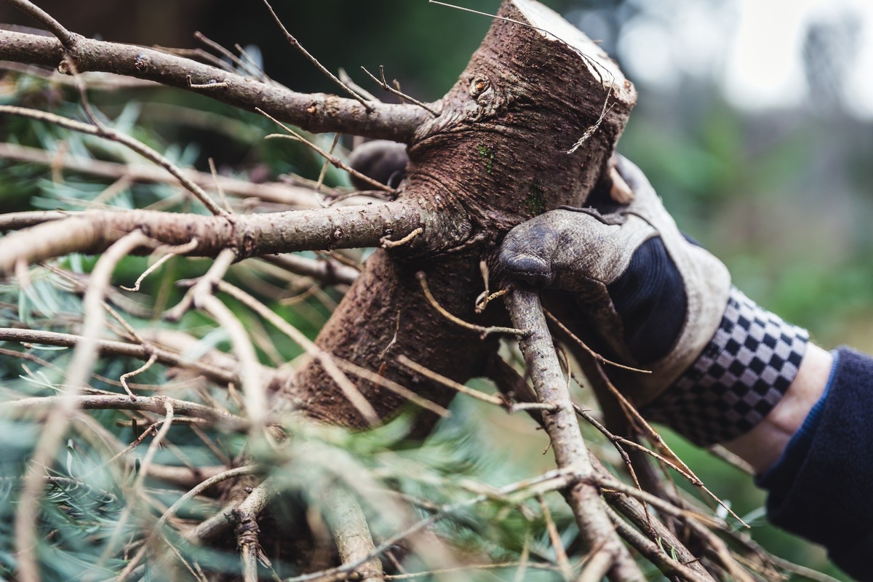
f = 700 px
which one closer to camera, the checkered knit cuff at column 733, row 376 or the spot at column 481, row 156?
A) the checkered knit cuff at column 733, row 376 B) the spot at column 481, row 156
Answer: B
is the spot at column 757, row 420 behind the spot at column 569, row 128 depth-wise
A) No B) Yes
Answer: B
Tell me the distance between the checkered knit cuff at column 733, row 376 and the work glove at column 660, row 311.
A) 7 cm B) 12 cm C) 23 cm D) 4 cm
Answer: A
